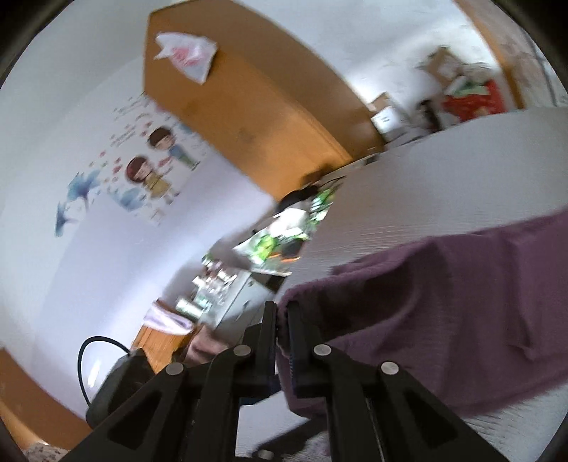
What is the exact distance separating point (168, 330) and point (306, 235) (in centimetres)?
98.0

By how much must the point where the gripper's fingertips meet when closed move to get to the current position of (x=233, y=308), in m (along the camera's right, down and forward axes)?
(-0.238, 0.249, 0.890)

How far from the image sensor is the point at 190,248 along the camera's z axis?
1391 mm

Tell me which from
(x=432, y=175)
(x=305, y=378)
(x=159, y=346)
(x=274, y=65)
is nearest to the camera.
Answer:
(x=305, y=378)

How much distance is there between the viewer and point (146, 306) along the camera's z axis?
1.23 m

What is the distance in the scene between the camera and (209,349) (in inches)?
35.48

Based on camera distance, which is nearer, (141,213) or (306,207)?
(306,207)

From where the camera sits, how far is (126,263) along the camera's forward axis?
1.18m

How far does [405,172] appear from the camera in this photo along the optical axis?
35.7 cm

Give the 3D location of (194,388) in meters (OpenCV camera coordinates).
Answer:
(-0.033, 0.052, 0.065)

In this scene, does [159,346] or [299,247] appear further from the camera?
[159,346]

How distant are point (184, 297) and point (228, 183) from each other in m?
0.86

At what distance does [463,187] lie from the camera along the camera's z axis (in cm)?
22.4

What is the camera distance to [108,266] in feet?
3.65

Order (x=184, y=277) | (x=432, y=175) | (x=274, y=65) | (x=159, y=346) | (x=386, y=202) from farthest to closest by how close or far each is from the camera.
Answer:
(x=184, y=277)
(x=159, y=346)
(x=274, y=65)
(x=386, y=202)
(x=432, y=175)

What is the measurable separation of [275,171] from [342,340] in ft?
4.28

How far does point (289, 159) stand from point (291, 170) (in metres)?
0.09

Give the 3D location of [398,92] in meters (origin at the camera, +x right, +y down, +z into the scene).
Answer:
(0.684, -0.916, 0.893)

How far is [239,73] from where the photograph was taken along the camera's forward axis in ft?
2.49

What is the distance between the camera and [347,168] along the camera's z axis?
36.42 inches

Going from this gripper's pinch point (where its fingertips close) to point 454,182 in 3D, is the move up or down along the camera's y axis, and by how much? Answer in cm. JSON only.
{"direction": "up", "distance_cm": 13.9}

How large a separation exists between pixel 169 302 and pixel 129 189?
32.52 inches

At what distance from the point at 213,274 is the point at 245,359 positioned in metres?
1.22

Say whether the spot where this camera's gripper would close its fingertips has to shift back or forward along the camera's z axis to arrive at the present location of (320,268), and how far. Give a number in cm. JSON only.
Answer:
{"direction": "forward", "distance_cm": 26.7}

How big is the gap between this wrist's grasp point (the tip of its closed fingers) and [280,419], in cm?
22.1

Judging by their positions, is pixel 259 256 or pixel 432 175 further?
pixel 259 256

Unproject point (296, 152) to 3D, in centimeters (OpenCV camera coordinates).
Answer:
(8.1, -51.9, 108.3)
